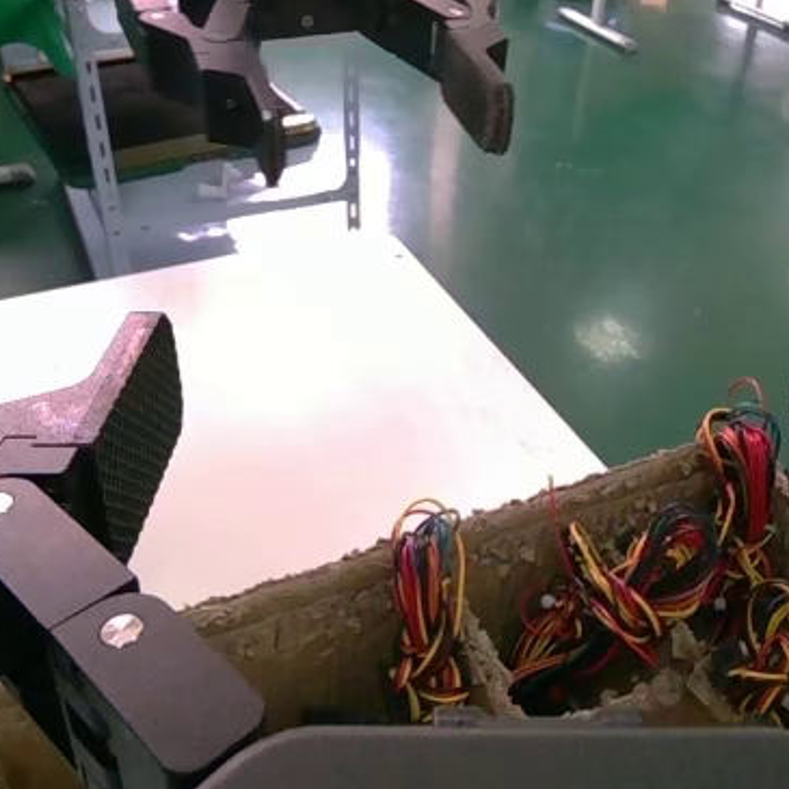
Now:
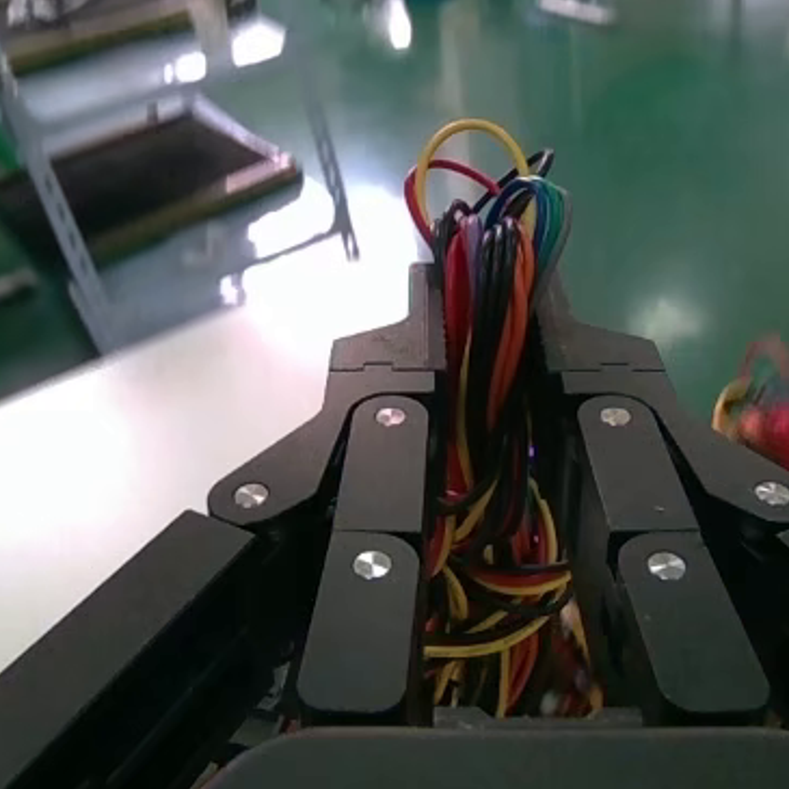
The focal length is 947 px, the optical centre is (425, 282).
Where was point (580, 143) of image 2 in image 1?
[575, 154]
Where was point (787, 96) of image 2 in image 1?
[775, 153]
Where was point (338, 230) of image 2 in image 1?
[344, 195]
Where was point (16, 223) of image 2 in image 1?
[38, 117]
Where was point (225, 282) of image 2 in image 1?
[232, 219]
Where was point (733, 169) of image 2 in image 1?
[713, 212]
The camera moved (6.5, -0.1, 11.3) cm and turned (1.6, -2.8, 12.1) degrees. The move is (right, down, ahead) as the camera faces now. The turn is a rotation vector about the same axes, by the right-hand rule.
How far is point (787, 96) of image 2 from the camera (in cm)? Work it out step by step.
Same point in image 1: (775, 153)
Lens distortion: small
Corrected for the turn = (775, 153) rotated by (-1.6, 2.8, -12.1) degrees = (794, 101)
Parallax in x = 794 - 787 = 7 px, too small to triangulate
Estimated depth: about 293.9 cm
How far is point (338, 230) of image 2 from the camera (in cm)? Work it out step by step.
Same point in image 1: (344, 195)
Lens distortion: small
Corrected for the turn = (344, 195) rotated by (-1.6, 2.8, -12.1) degrees = (377, 236)
Parallax in x = 377 - 338 = 39 px
Pixels from centre = 377 - 425 = -48 px
Depth = (focal length * move right - pixels from centre * move ahead) / parallax = (947 * 6.5 - (-48) * 11.3) / 39 = (6155.5 - (-542.4)) / 39 = 6697.9 / 39 = 171.7 cm
